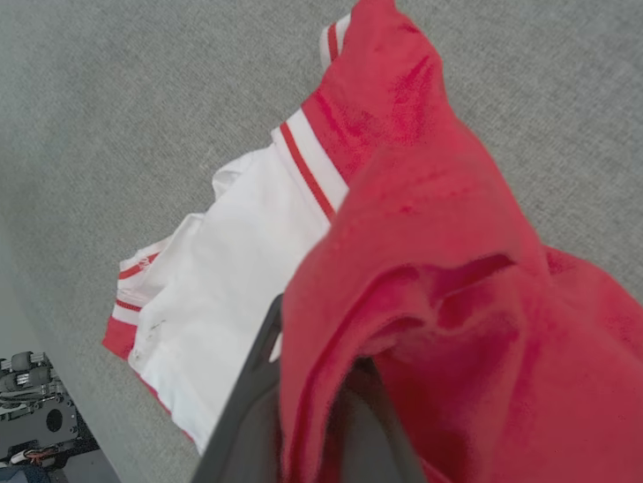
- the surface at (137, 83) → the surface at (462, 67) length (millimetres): 169
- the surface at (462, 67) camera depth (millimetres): 173
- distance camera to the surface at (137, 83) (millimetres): 235
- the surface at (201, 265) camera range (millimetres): 181
